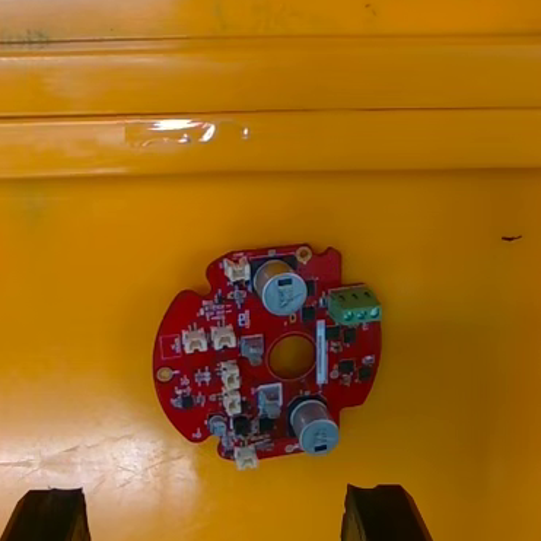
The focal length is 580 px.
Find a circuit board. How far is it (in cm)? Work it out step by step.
Pixel: (225, 363)
Endpoints: (153, 356), (379, 356)
Span in pixels = 379 - 153 = 226 px
Real span ≈ 9.2 cm
Distance = focal length × real span / span in pixels = 580 × 9.2 / 226 = 23.6 cm
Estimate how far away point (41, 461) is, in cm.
24.9
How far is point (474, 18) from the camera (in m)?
0.198
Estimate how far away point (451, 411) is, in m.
0.245
